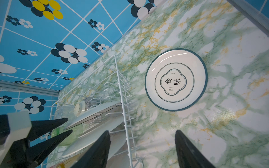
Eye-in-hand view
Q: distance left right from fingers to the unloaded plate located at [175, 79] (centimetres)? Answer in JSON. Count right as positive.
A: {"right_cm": 10.2}
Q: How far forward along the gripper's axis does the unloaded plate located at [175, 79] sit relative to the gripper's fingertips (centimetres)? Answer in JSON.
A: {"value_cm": 18.7}
